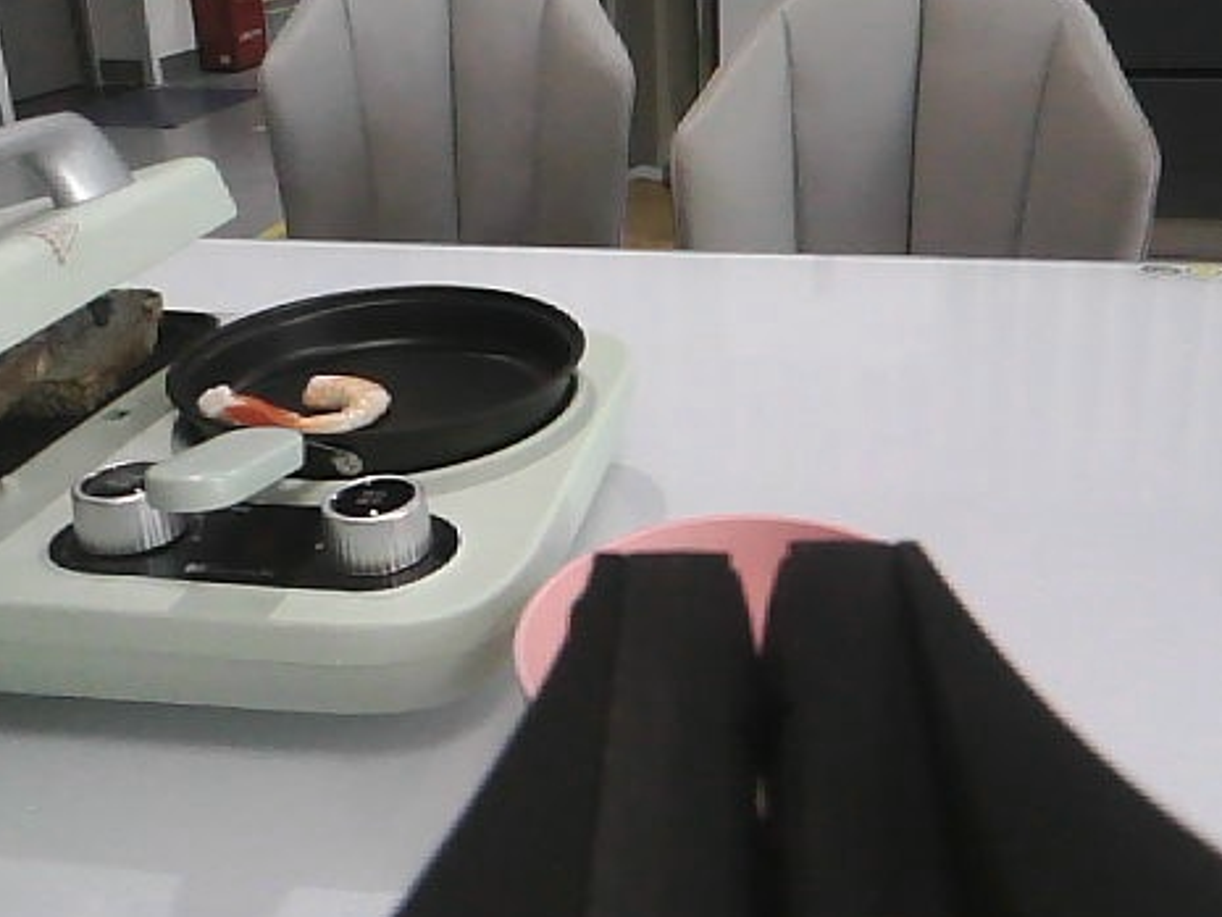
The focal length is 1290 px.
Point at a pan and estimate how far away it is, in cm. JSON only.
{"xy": [384, 369], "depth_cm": 57.4}
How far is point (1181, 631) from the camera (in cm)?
47.8
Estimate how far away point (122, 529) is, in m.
0.411
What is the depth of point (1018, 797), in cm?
7.5
